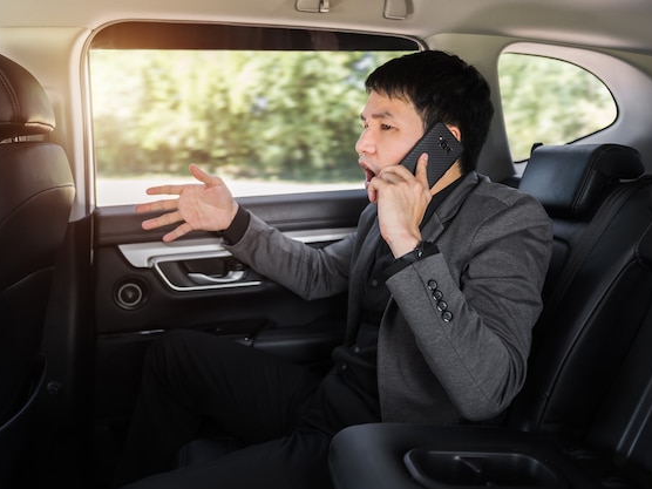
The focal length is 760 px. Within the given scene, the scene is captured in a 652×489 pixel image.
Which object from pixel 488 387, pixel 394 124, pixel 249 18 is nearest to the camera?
pixel 488 387

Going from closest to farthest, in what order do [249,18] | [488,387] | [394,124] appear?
[488,387], [394,124], [249,18]

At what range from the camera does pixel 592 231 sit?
186cm

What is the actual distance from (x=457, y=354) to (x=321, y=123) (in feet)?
4.77

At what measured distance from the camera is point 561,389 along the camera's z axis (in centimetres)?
166

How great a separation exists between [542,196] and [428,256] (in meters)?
0.76

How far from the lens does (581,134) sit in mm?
2774

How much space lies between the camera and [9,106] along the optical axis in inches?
55.0

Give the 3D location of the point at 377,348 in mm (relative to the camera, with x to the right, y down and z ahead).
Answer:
(122, 250, 1814)

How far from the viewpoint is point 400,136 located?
1.76 meters

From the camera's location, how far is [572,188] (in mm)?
1940

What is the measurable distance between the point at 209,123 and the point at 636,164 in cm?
139

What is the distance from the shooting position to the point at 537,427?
1670mm

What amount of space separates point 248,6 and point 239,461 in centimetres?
133

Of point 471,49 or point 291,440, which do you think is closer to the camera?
point 291,440

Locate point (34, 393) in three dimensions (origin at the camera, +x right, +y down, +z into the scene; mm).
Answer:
(-664, 339, 1740)

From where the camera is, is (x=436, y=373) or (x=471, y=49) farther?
(x=471, y=49)

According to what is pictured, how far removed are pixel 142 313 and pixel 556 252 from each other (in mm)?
1280

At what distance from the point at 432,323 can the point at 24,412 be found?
92 cm

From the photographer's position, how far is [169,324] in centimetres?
245

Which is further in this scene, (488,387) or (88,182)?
(88,182)

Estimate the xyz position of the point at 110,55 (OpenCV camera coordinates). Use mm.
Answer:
(-653, -573, 2313)

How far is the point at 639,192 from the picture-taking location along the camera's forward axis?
182cm
